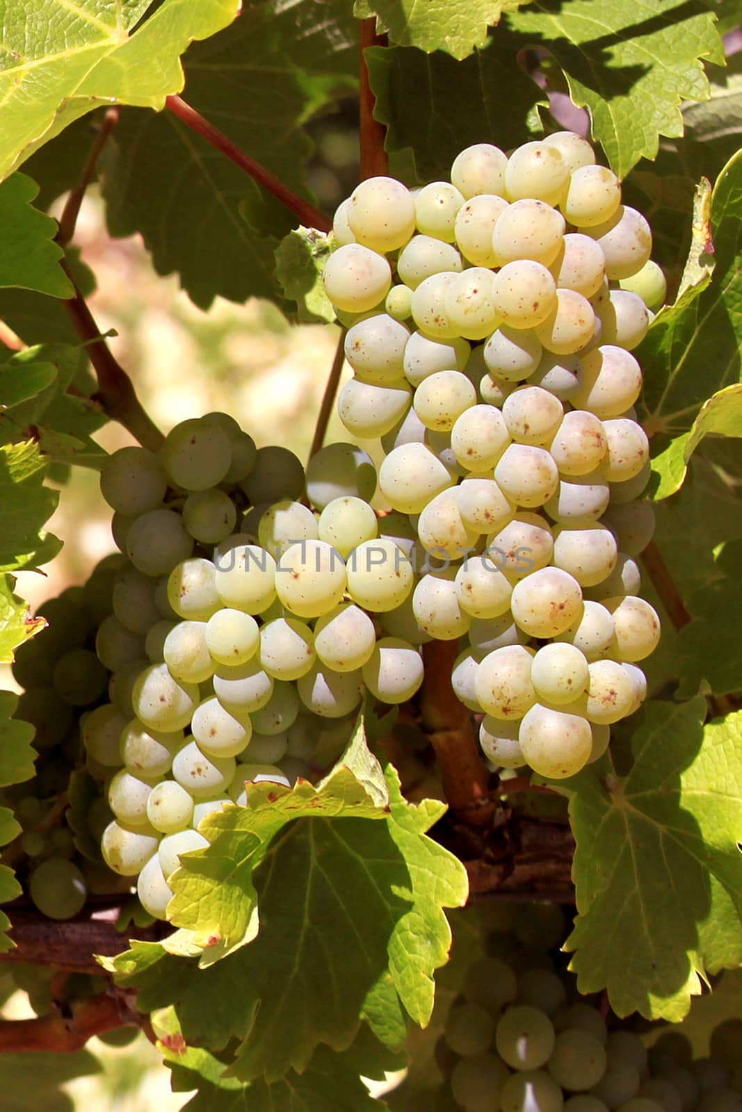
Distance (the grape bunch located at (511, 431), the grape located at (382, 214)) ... 61 millimeters
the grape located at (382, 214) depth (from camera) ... 412 millimeters
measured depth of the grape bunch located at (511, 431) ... 406 millimeters
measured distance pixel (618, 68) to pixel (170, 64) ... 128 millimeters
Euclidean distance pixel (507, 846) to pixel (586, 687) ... 107 millimeters
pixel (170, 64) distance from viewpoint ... 404 millimeters
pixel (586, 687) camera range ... 412 millimeters
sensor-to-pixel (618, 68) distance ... 459 millimeters
